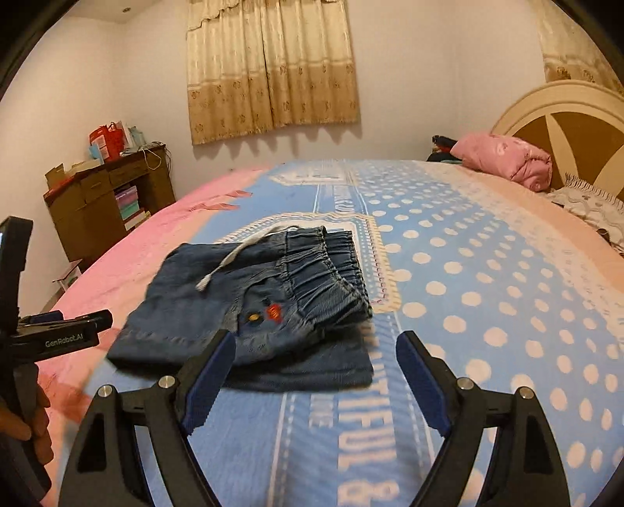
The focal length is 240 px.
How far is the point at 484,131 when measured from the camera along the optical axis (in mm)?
1327

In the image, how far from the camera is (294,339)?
0.658 ft

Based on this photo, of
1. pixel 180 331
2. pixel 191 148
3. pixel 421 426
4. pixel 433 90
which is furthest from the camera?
pixel 191 148

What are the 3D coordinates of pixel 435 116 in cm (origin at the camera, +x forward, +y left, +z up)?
(162.8, -108.4, 138.0)

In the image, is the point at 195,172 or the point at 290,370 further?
the point at 195,172

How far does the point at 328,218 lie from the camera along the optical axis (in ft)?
1.673

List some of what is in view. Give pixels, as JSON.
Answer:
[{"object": "headboard", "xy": [566, 125]}]

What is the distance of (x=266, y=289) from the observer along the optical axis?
26.9cm

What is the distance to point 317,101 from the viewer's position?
1598mm

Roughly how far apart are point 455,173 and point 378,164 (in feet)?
1.313

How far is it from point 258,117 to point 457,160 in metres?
1.609

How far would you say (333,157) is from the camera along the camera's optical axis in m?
1.935

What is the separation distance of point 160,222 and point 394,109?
2.000 m

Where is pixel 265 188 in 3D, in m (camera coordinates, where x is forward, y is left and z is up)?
(0.755, 0.165, 0.271)

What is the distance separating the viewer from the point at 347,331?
0.228 m

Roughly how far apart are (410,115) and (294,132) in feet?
3.396

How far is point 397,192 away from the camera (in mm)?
657

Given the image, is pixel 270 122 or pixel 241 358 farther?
pixel 270 122
